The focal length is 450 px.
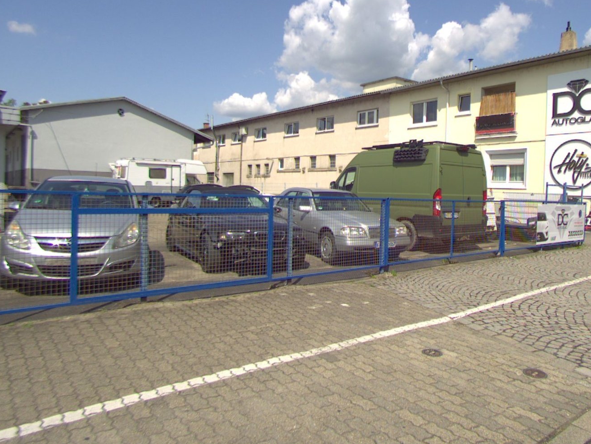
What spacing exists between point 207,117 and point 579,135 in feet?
158

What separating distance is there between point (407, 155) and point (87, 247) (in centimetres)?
732

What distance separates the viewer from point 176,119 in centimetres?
3433

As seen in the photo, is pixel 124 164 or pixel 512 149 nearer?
pixel 512 149

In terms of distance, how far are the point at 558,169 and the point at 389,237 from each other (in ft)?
45.3

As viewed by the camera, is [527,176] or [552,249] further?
[527,176]

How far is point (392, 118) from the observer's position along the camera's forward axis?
2580 centimetres

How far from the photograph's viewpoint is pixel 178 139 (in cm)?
3498

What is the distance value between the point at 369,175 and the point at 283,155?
24.1 meters

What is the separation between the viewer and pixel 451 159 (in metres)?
10.0

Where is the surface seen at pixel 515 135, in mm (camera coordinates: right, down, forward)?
(10138, -3835, 19560)

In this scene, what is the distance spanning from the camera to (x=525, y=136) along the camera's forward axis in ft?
63.0

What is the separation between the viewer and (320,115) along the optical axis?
31.4 m

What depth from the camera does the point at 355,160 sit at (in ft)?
40.3

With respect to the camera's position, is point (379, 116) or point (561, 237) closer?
point (561, 237)

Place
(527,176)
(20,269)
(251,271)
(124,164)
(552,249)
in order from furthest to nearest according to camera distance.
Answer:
(124,164) → (527,176) → (552,249) → (251,271) → (20,269)

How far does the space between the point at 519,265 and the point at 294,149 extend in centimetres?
2650

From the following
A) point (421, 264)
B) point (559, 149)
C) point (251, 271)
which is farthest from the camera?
point (559, 149)

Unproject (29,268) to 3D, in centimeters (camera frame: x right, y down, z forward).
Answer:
(-293, 49, 532)

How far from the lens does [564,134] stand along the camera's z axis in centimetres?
1777

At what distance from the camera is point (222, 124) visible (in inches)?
1669

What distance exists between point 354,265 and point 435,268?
6.07ft

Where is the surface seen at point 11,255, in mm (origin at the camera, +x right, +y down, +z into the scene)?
(-3259, 361, 5540)
